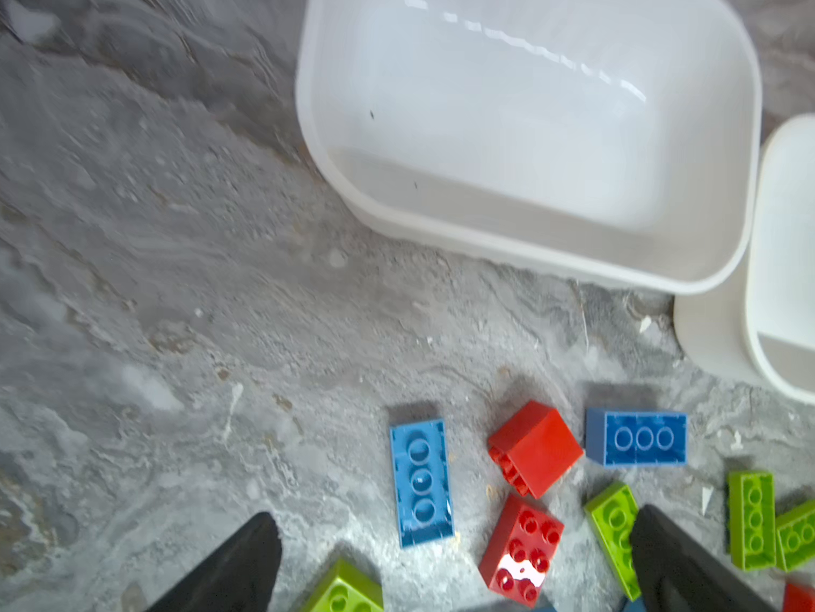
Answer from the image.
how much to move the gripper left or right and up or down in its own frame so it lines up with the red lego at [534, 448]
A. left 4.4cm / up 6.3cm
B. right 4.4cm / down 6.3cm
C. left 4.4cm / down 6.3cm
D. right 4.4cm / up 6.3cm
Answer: B
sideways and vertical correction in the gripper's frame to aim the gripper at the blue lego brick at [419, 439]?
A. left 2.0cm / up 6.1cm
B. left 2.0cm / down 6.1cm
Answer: B
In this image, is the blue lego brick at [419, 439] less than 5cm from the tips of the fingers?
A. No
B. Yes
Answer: A
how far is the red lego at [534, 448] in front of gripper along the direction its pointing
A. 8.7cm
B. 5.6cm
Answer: A
